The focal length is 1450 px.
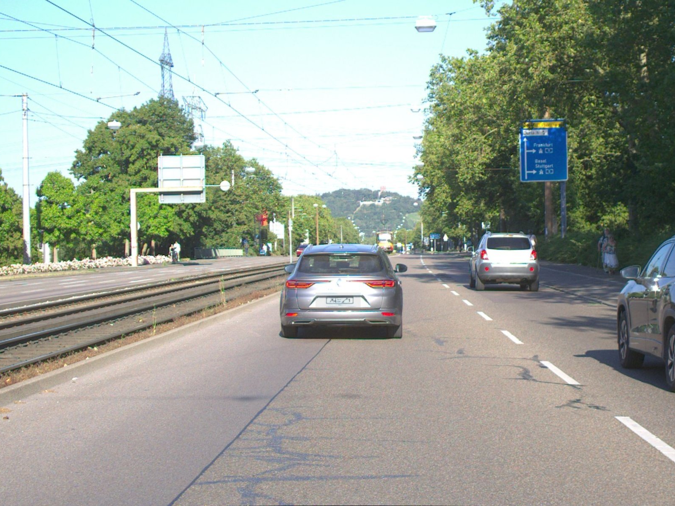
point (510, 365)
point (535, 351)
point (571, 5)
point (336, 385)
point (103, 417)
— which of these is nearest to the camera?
point (103, 417)

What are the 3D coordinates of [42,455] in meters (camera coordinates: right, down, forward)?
(-2.10, 1.43, 10.29)

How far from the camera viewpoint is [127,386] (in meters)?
14.9

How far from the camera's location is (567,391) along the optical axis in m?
15.0

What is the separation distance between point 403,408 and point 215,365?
15.4 feet

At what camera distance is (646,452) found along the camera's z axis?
34.9ft

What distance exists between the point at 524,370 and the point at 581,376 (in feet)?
2.64

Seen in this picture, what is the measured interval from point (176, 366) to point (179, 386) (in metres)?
2.16

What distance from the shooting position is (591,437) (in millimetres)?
11297

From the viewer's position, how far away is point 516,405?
13550mm

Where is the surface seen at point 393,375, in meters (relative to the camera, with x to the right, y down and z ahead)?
(0.64, 1.38, 16.46)

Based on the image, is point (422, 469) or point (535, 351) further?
point (535, 351)

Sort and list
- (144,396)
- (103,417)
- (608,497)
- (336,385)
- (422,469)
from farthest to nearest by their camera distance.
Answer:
(336,385), (144,396), (103,417), (422,469), (608,497)

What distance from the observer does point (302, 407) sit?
1326 cm

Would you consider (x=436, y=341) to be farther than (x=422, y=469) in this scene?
Yes

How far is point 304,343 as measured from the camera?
69.6 ft

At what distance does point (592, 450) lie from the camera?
1068 cm

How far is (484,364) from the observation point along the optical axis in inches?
712

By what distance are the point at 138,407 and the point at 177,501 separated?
490 cm

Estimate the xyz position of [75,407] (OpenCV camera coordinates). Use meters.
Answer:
(-2.35, 1.38, 12.99)

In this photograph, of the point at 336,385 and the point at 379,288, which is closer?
the point at 336,385

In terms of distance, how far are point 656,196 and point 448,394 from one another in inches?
1625

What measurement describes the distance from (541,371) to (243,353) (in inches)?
170
